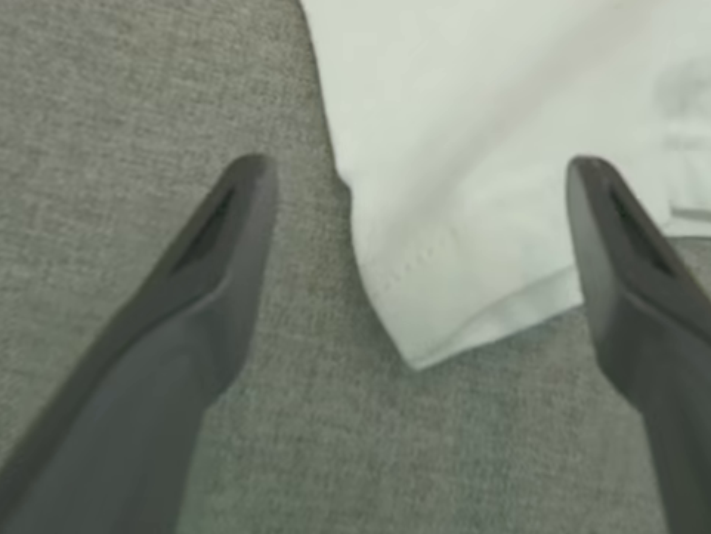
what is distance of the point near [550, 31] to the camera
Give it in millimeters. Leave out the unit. 138
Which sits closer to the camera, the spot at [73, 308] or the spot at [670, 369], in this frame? spot at [670, 369]
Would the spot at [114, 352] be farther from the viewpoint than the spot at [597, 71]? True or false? False
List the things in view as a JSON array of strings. ["white fabric", "grey woven surface", "left gripper finger", "right gripper finger"]
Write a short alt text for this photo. A piece of white fabric lies on a grey woven surface between two dark gripper fingers.
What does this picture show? It shows a close view past two dark grey gripper fingers of a white cloth item with a stitched edge, lying on a grey textile surface.
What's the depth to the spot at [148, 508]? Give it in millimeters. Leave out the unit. 73
